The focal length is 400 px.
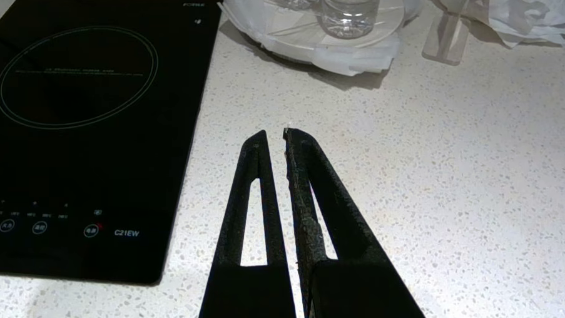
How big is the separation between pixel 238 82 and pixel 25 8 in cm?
34.9

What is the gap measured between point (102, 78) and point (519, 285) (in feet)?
1.500

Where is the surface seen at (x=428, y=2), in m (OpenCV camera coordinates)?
(0.200, -0.216, 0.570)

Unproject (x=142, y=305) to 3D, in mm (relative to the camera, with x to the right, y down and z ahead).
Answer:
(-107, 112, 300)

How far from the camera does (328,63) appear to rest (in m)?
0.440

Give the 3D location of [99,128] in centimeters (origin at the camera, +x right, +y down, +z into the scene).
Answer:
(-19.2, -3.2, 40.8)

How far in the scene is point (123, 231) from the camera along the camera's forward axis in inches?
13.17

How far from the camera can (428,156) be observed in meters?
0.406

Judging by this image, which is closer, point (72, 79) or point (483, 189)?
point (483, 189)

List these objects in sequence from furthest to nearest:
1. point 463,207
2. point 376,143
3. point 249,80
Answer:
point 249,80
point 376,143
point 463,207

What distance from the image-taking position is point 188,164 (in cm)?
38.6

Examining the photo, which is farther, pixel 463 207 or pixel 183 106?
pixel 183 106

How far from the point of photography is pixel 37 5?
547mm

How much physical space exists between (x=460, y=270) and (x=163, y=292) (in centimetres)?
23.5

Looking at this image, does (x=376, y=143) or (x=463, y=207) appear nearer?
(x=463, y=207)

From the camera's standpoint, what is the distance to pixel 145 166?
38.0 cm

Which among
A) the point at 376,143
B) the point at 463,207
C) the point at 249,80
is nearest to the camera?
the point at 463,207

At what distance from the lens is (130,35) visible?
0.509 metres

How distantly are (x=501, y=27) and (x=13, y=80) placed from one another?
1.928 feet

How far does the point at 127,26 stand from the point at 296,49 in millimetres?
239

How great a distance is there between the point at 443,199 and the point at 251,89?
229 millimetres

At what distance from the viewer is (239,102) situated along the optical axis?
0.442 meters

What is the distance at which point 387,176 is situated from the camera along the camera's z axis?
38.7 centimetres
